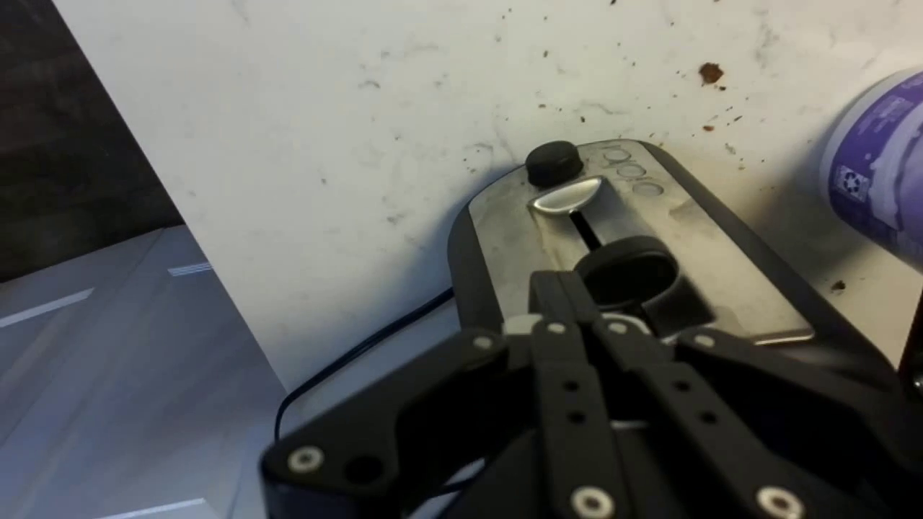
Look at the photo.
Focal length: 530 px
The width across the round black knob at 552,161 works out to 2.7 centimetres.
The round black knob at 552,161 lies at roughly 26.3 centimetres from the camera.
